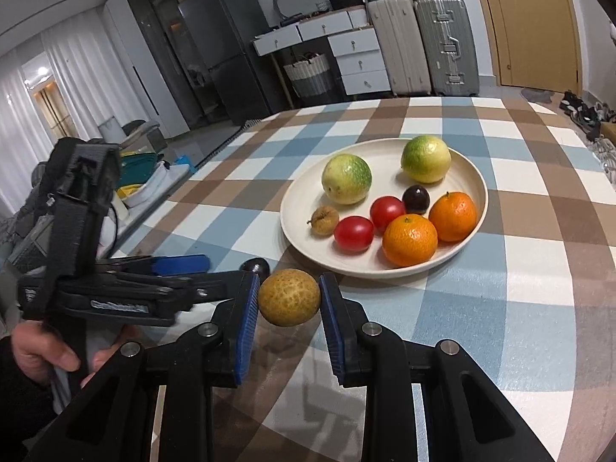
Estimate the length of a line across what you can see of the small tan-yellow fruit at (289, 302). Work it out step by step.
Real size ~ 2.7 cm
Endpoints: (283, 269), (294, 326)
Apparent size = sqrt((294 - 283)**2 + (326 - 269)**2) = 58 px
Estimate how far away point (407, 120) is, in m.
0.381
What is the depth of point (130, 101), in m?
2.964
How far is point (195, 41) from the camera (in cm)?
196.7
